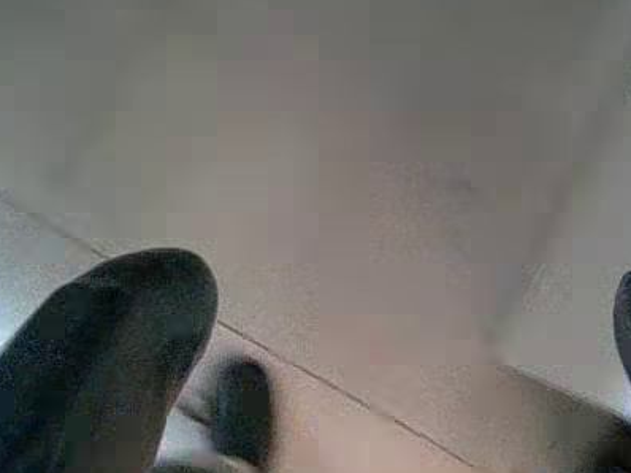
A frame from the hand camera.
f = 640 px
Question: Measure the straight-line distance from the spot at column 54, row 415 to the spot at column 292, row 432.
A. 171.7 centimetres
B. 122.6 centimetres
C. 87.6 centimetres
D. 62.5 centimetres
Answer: D

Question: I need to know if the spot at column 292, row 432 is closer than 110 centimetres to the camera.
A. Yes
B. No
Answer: A

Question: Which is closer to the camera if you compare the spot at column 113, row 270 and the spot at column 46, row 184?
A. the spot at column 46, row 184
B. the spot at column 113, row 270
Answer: B

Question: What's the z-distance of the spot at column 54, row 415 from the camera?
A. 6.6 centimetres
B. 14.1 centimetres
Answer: A

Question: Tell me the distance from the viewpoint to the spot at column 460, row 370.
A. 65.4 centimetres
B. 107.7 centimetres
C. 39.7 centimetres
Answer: A

